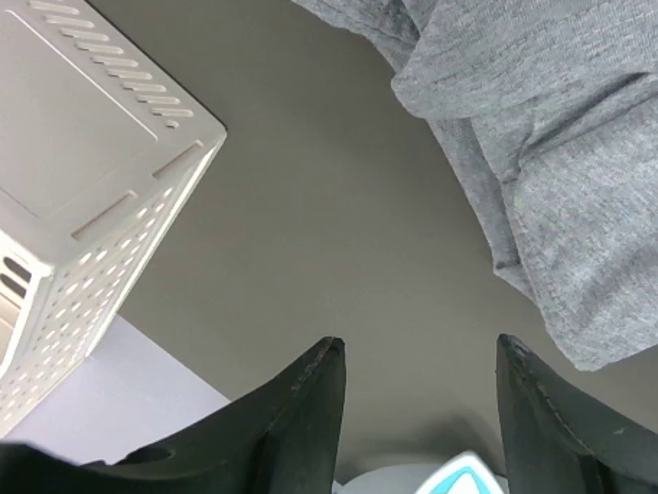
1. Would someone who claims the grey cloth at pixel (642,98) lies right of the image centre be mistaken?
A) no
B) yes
A) no
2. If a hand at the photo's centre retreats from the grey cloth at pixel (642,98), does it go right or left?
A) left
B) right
A) left
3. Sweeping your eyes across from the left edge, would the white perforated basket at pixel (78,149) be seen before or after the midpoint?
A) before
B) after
A) before
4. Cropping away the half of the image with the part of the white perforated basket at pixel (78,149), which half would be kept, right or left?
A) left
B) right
B) right
